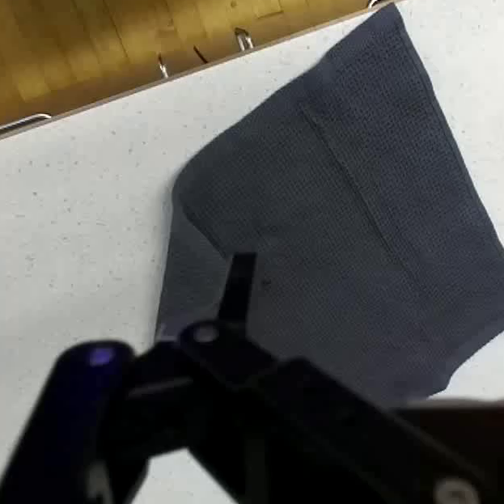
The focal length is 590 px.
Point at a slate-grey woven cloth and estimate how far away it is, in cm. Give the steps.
Position in the image: (344, 196)
Opposite edges: (158, 320), (468, 173)
Size in the image = √((468 - 158)² + (320 - 173)²) = 343 px
Physical size ≈ 31.0 cm
Depth = focal length × physical size / size in the image = 590 × 31.0 / 343 = 53.3 cm
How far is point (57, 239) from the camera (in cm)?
48.4
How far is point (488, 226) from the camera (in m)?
0.569
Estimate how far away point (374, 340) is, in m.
0.574
